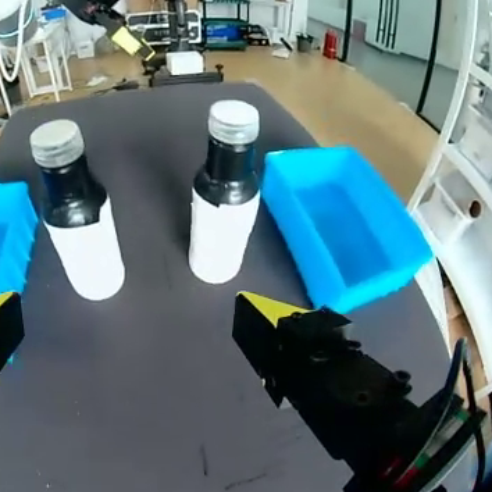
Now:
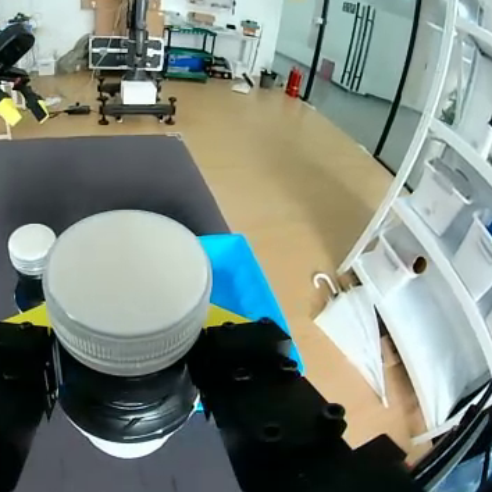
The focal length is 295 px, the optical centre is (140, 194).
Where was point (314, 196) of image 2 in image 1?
[367, 152]
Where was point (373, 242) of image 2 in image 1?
[429, 191]
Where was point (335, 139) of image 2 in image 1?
[378, 98]
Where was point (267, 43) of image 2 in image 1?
[299, 7]
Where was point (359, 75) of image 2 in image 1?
[393, 33]
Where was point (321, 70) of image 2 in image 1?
[354, 31]
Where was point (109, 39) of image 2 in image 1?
[146, 15]
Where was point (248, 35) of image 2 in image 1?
[279, 0]
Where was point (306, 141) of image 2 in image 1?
[351, 100]
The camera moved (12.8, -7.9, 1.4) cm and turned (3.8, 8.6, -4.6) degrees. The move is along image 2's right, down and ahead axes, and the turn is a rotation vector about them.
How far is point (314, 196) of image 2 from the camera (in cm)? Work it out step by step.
In image 1: (367, 152)
Lens distortion: too large to triangulate
Estimated depth ≈ 193.0 cm
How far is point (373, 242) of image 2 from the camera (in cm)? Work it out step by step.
In image 1: (429, 191)
Lens distortion: too large to triangulate
Estimated depth ≈ 117.5 cm
